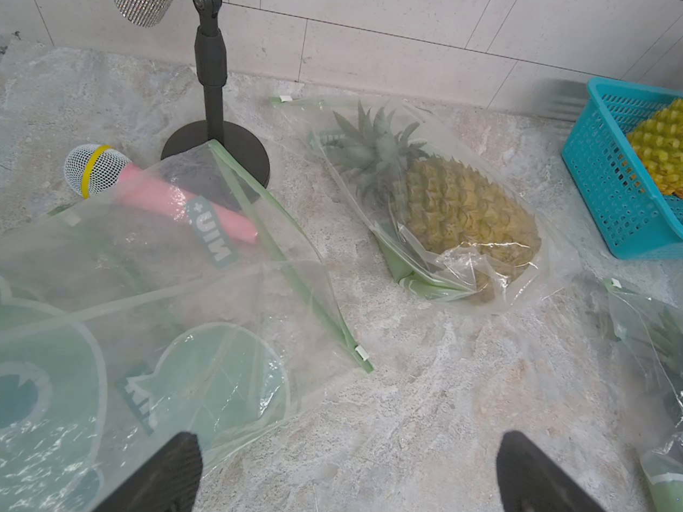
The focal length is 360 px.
Taken left-right from the claw, the green zip strip at [332, 322] is located 19 millimeters left.
The axial distance from the jaws to the pink microphone is 241 millimeters.
The left/right gap between the gripper fingers and the pink microphone measures 218 millimeters left.
